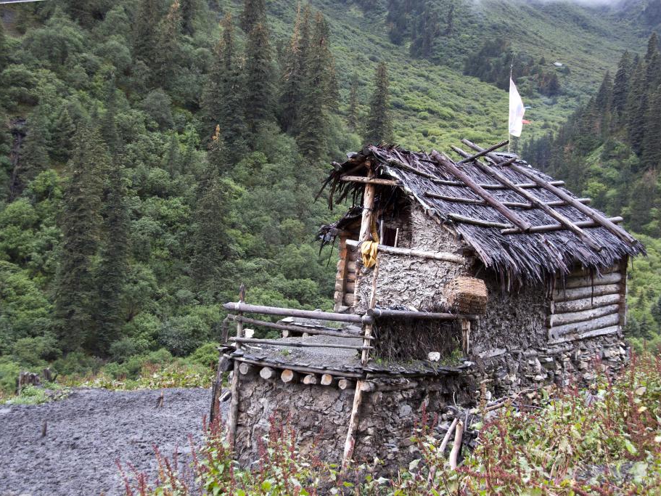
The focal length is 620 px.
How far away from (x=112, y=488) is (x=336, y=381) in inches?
173

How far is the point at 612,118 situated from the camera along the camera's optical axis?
160 feet

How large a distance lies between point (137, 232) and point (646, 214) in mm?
30236

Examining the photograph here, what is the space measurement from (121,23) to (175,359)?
81.7ft

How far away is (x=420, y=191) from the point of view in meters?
10.3

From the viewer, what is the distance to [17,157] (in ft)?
90.0

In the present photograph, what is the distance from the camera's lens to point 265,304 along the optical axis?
21.6 meters

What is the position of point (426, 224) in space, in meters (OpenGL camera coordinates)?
(1.63, 0.41, -10.53)

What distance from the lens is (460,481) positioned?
4.77 meters

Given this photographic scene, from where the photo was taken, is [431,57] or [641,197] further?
[431,57]

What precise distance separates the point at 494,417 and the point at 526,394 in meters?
3.85

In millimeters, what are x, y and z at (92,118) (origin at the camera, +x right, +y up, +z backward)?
(-11043, 5993, -28726)

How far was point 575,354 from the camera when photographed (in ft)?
39.7

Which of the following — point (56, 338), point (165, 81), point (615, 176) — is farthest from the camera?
point (615, 176)

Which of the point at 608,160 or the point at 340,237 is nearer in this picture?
the point at 340,237

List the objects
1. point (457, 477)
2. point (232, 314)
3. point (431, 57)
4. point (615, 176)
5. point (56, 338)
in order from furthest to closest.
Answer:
1. point (431, 57)
2. point (615, 176)
3. point (56, 338)
4. point (232, 314)
5. point (457, 477)

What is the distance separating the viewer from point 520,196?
1232cm

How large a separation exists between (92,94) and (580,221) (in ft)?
89.5

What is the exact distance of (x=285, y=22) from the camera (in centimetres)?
6629

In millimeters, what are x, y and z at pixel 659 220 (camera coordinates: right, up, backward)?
(20216, 1696, -37816)

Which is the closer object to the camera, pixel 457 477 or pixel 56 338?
pixel 457 477

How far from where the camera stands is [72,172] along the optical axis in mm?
24296

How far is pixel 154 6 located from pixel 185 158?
12.9 metres
